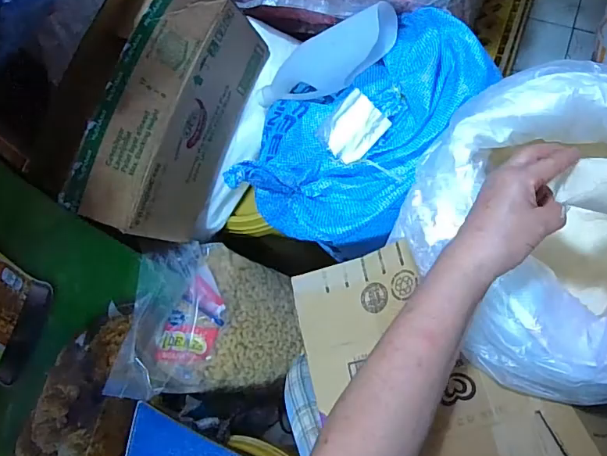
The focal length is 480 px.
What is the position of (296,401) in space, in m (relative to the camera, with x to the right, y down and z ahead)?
(-0.019, 0.205, 0.557)

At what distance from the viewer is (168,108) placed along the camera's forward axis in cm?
59.3

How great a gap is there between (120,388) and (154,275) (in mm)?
172

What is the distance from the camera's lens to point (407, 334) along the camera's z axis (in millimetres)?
326

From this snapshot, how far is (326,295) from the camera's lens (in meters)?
0.570

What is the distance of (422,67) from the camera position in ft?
1.912

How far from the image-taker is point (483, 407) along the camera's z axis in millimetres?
428

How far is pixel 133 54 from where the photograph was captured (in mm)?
539

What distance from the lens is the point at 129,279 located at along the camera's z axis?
0.631m

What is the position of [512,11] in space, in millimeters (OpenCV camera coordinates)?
(427, -475, 896)

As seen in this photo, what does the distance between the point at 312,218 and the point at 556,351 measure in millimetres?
328

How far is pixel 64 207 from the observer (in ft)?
1.723

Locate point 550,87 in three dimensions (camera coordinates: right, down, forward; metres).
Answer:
(0.235, -0.139, 0.409)

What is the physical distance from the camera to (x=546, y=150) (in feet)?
1.181

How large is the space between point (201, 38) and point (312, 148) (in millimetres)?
208
